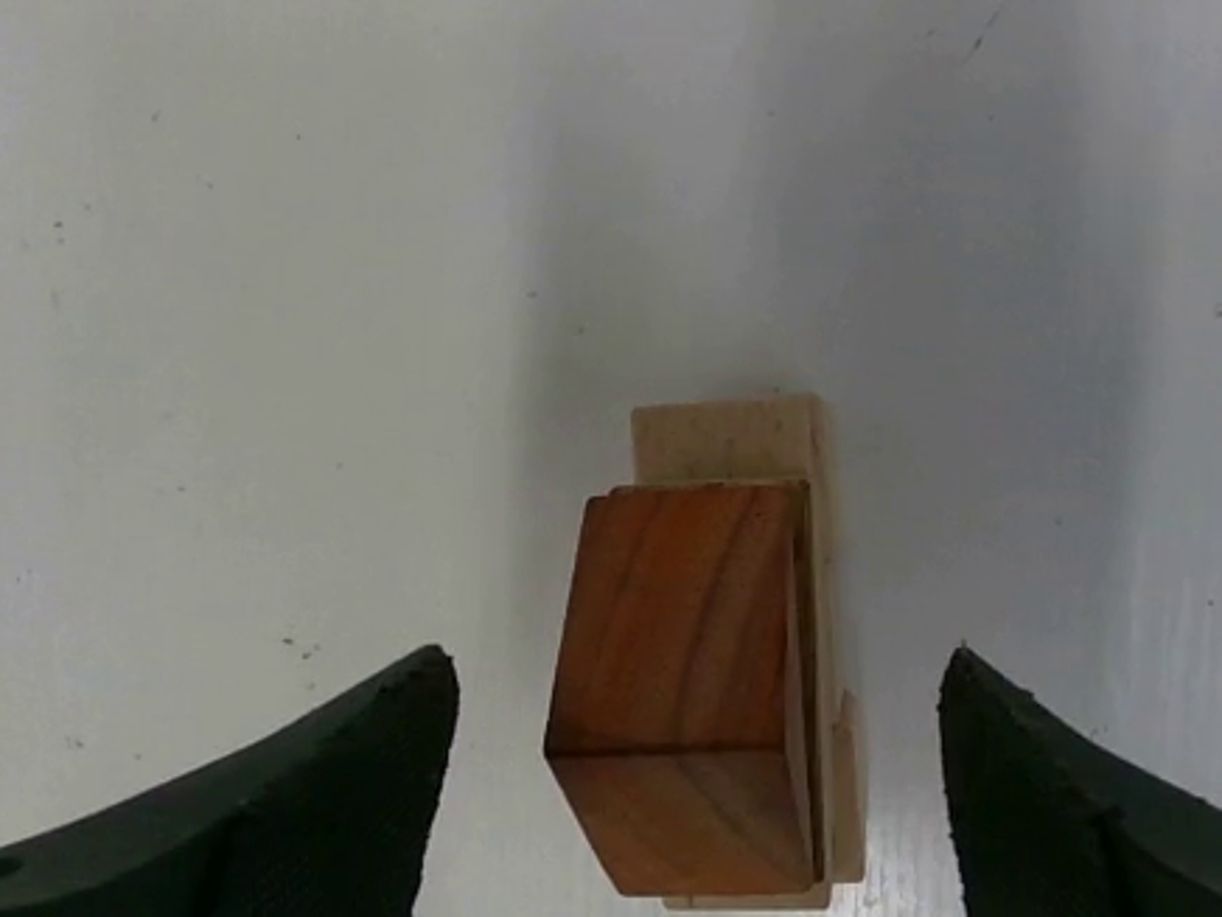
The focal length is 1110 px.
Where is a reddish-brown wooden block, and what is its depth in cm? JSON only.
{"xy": [674, 719], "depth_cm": 14.2}
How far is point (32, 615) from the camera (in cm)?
25.6
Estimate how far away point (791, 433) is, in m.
0.184
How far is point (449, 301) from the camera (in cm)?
23.6
